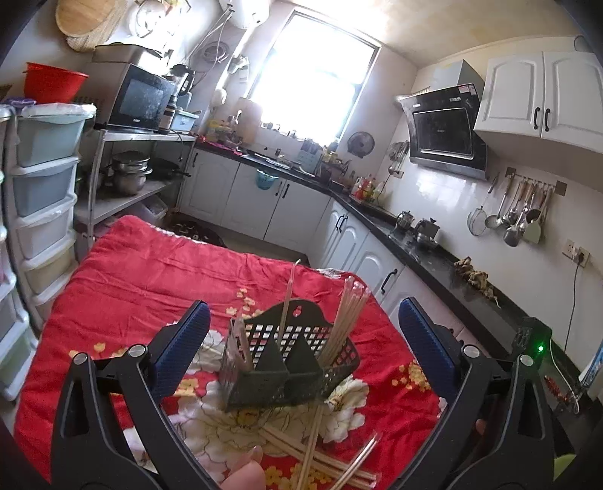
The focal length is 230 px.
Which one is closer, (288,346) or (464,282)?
(288,346)

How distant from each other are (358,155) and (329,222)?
1005 millimetres

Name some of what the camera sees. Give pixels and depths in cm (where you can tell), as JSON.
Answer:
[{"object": "red plastic basin", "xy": [53, 85]}, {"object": "dark perforated plastic utensil caddy", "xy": [286, 362]}, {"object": "black microwave oven", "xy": [141, 100], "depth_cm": 68.1}, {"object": "red floral quilted cloth", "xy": [158, 271], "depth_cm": 42.2}]

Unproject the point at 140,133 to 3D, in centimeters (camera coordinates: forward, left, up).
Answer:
(79.4, 73.5, 49.1)

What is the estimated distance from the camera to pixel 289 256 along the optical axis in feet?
6.831

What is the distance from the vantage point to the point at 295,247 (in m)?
2.121

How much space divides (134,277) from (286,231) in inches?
66.67

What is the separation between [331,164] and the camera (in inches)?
90.54

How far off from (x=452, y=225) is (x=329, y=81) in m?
1.983

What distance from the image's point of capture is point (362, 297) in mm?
324

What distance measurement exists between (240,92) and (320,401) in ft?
8.186

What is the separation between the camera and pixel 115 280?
0.332m

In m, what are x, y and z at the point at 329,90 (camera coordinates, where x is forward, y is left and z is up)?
(2.163, -0.313, 1.651)

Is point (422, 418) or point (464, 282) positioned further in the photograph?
point (464, 282)

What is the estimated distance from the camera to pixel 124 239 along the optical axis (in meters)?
0.440

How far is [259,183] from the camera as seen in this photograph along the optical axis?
1.801 m

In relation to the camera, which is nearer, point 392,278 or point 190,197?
point 392,278

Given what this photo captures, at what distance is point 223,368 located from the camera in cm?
26.7
